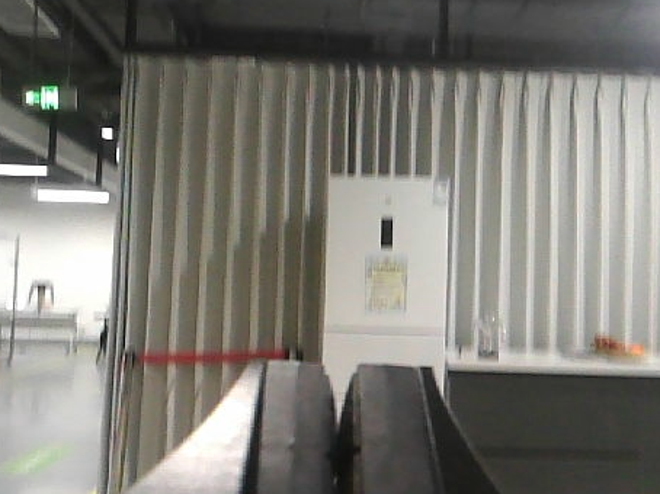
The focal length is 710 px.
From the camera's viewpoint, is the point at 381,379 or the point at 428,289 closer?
the point at 381,379

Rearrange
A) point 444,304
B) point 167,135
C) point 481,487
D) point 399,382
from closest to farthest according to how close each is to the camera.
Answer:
point 481,487 → point 399,382 → point 444,304 → point 167,135

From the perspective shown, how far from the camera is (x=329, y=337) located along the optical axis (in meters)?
3.49

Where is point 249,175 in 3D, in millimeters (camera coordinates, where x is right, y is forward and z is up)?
(-485, 4300, 433)

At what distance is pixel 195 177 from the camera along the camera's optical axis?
14.083 feet

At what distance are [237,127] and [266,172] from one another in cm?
32.3

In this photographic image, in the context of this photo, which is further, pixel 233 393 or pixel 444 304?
pixel 444 304

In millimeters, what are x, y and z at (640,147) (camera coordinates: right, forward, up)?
(1850, 4246, 593)

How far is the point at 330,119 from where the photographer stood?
4328 millimetres

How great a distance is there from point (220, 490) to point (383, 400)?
0.100ft

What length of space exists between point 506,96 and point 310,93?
1187mm

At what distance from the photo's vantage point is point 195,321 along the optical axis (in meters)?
4.25

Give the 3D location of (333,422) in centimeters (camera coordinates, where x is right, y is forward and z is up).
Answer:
(0.1, 10.3, -2.5)

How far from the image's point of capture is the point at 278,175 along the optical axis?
430.4cm

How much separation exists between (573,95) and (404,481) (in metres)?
4.55

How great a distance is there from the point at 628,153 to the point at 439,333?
69.68 inches

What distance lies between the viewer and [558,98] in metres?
4.30

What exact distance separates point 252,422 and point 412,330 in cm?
341.9

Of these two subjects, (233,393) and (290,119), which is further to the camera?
(290,119)

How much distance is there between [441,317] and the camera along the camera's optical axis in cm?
347.0

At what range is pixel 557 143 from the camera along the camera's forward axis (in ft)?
14.04

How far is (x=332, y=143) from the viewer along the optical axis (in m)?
4.32

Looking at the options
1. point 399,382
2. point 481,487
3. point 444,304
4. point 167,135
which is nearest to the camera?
point 481,487
